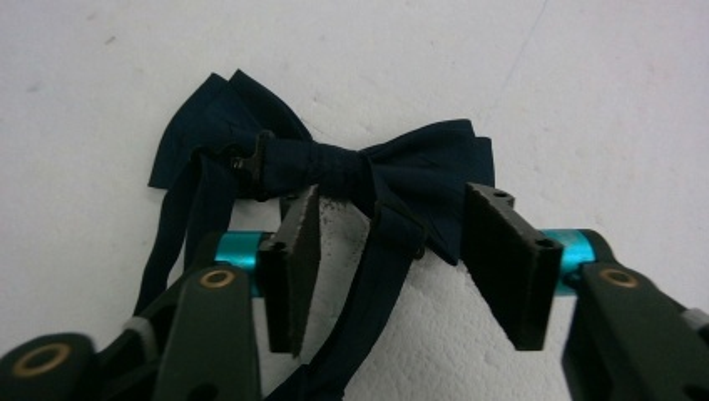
Q1. The strap at (368,293) is how far from the camera?
A1. 0.088 metres.

Q2. The surface at (69,219) is how far from the camera?
A2. 0.120 metres.

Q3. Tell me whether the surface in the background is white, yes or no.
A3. Yes, it's white.

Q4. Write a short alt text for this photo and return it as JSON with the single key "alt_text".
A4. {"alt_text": "A dark navy bow tie with its neck strap on a white surface, seen between two black gripper jaws"}

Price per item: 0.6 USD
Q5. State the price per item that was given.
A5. The price given is 0.6 USD per item.

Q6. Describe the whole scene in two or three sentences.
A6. A dark navy bow tie lies on a plain white, slightly textured surface, with its strap trailing toward the bottom of the view. Two black gripper jaws with shiny teal parts reach in from the lower left and lower right.

